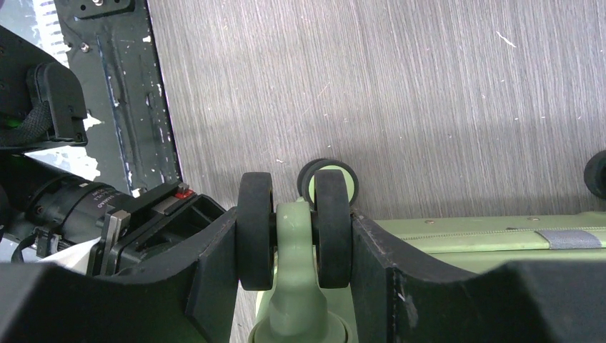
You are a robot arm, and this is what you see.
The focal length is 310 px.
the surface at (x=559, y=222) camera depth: 0.302 m
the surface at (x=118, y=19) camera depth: 0.345 m
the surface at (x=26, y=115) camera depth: 0.193 m
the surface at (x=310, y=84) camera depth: 0.339 m
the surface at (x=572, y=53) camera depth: 0.318 m
